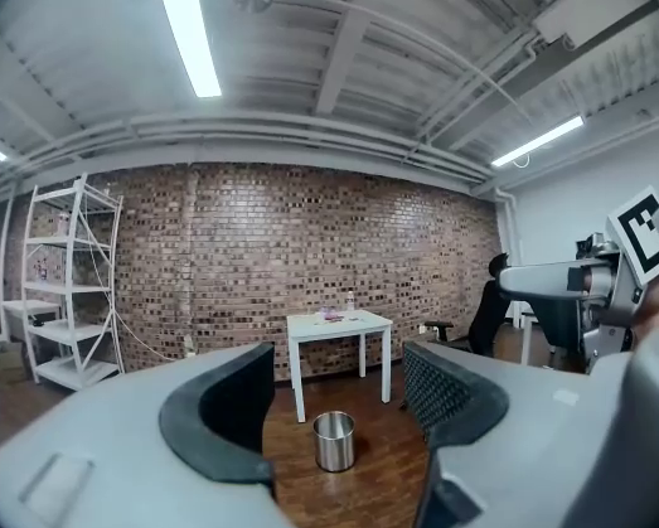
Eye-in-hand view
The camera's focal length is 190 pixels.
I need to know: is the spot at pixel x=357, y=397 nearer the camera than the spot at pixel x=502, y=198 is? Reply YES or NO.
YES.
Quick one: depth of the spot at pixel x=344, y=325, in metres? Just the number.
1.45
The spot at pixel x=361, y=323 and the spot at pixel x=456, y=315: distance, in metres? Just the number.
1.84
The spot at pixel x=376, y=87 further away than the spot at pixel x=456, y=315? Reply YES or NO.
NO.
